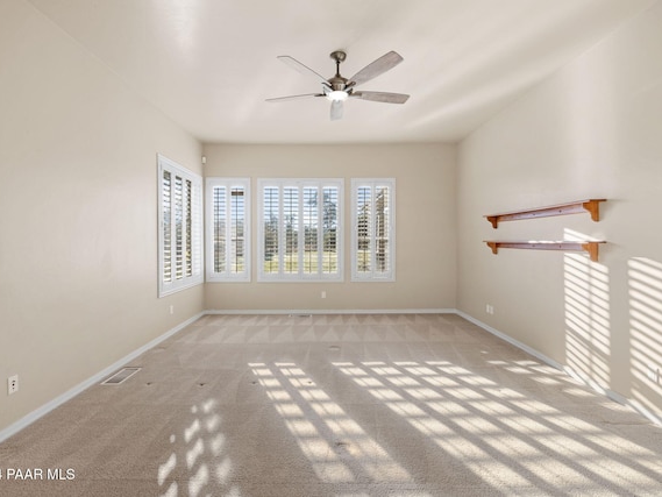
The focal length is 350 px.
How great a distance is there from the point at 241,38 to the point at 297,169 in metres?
3.30

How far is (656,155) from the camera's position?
250cm

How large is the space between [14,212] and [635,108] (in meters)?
4.61

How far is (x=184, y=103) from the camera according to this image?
14.1 feet

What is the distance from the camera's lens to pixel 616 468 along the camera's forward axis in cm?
201

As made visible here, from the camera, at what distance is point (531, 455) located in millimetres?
2132

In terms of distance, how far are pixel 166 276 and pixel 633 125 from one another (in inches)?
206

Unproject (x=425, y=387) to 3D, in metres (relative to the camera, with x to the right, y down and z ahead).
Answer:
(0.85, 1.24, 3.13)

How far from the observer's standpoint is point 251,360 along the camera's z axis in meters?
3.88

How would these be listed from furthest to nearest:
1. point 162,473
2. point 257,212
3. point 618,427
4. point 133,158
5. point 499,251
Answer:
point 257,212 → point 499,251 → point 133,158 → point 618,427 → point 162,473

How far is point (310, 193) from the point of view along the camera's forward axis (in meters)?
6.26

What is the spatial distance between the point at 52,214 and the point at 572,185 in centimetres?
459

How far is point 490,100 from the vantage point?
4.29 m

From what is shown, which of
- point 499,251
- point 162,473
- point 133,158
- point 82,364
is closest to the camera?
point 162,473

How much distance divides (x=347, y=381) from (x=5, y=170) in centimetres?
308

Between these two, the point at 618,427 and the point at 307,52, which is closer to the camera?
the point at 618,427

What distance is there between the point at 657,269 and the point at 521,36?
2110 mm

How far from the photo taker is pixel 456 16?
269 cm

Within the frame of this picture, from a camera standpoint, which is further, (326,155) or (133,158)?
(326,155)

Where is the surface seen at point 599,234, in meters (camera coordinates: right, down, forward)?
(2.31, -0.12, 3.01)

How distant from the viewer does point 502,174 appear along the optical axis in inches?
184

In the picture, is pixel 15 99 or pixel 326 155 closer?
pixel 15 99

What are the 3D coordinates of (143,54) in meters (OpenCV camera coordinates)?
(-1.72, -1.78, 3.21)
